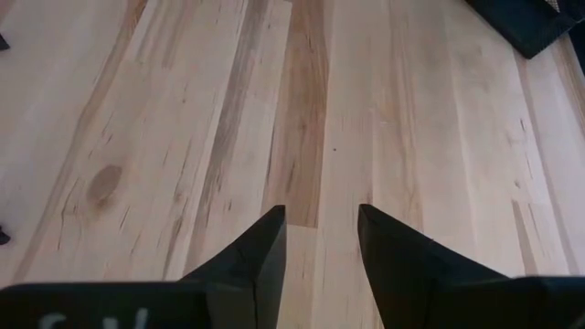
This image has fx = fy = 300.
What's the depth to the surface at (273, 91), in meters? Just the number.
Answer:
0.259
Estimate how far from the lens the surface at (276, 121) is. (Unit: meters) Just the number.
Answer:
0.249
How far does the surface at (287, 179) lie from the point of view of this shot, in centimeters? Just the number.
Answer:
23.1
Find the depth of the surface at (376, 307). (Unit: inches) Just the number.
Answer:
8.2
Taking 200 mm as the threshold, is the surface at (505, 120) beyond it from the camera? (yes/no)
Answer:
Yes
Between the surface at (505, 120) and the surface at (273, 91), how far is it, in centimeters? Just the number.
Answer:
23.8
